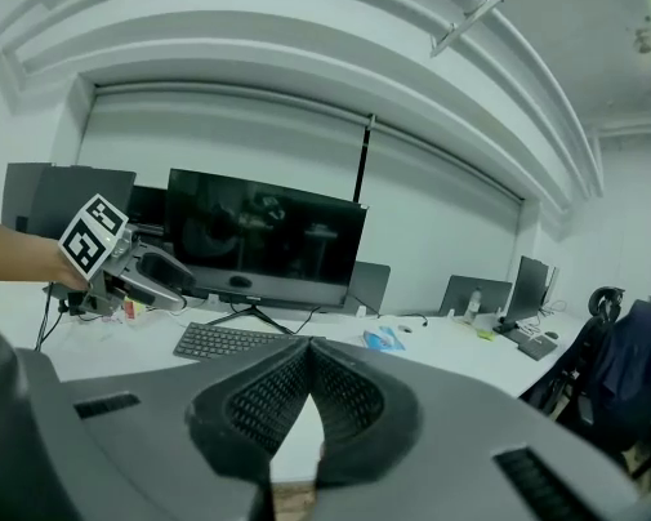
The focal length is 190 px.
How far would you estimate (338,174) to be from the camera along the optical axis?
3.196 feet

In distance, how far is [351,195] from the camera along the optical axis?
101.8 centimetres

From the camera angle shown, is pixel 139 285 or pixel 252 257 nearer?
pixel 139 285

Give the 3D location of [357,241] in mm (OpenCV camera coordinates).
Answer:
(106, -60, 631)

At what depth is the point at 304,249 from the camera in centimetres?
59.2

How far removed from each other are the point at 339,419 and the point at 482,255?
1.843m

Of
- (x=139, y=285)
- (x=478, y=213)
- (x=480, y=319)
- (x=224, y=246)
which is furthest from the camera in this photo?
(x=478, y=213)

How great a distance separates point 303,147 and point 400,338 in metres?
0.994

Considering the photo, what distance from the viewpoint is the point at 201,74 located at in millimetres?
604

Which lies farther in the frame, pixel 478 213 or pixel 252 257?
pixel 478 213

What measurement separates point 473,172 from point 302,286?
1484 mm

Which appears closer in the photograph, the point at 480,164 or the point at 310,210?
the point at 310,210

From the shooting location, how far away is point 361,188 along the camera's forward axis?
1.020 meters

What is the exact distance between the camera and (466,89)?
2.324 ft

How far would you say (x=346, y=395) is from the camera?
2.96 inches

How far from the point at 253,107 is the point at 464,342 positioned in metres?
1.534

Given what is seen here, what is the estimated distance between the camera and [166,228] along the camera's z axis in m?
0.469

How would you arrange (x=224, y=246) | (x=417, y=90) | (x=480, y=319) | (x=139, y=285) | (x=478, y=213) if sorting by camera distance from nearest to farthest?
(x=139, y=285)
(x=224, y=246)
(x=417, y=90)
(x=480, y=319)
(x=478, y=213)

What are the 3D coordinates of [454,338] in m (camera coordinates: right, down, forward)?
(0.597, 0.370, 0.799)

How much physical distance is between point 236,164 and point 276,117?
12.62 inches

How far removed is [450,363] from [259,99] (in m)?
1.444

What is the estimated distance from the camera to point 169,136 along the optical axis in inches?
27.90

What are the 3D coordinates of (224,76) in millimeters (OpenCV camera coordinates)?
(-490, -899, 645)
